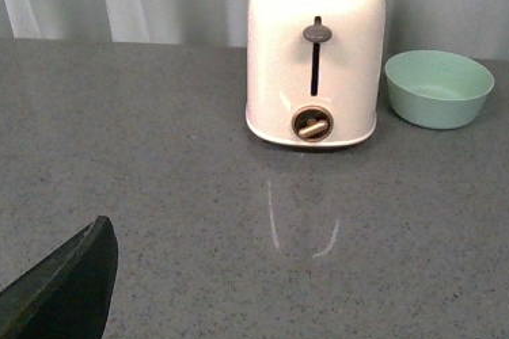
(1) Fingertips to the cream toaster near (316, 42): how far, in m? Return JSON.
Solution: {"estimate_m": 0.382}
